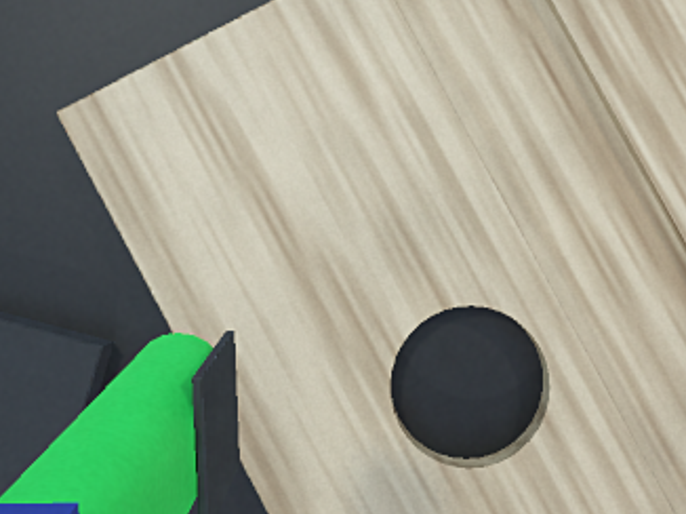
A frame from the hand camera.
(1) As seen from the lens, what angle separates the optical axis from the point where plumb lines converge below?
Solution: approx. 3 deg
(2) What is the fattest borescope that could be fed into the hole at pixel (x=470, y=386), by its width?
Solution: approx. 39 mm
